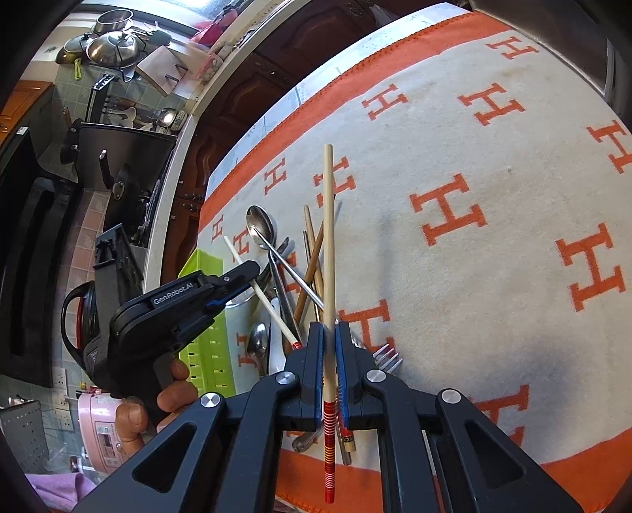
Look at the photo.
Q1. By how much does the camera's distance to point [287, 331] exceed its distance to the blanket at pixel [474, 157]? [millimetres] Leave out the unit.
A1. 69

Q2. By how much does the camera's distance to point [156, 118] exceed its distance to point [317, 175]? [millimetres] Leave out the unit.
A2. 485

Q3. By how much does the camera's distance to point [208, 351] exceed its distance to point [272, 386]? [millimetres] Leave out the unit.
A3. 213

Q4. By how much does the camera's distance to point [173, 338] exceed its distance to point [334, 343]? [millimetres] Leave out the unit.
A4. 36

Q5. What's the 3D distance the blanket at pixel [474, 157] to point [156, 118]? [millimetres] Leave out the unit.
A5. 1232

